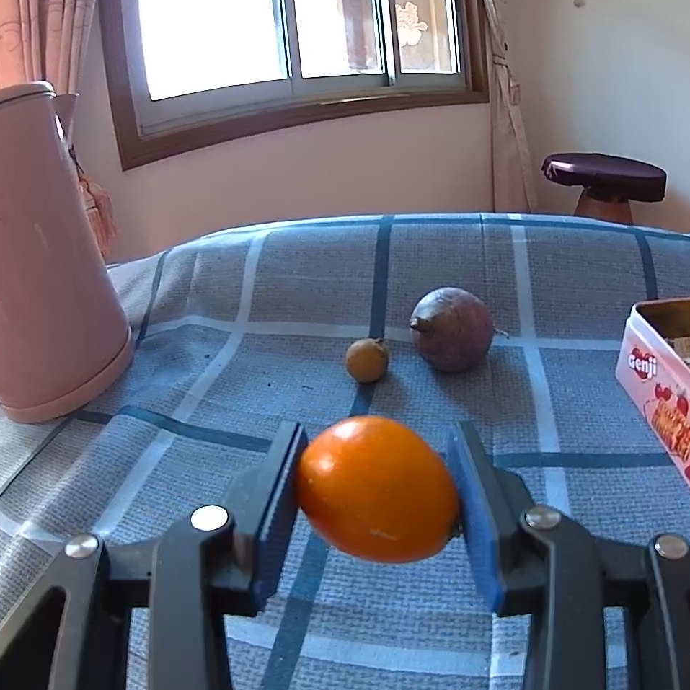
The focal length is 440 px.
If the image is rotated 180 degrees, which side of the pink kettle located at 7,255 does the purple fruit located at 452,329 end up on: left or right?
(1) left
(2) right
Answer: 1
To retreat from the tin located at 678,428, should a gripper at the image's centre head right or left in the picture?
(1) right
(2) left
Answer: 2
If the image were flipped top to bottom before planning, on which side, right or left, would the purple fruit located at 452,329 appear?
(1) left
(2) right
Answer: 2
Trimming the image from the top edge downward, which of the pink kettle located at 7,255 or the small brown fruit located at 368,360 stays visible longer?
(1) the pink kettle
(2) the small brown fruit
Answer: 2
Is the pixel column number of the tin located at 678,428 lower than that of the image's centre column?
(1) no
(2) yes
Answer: 1
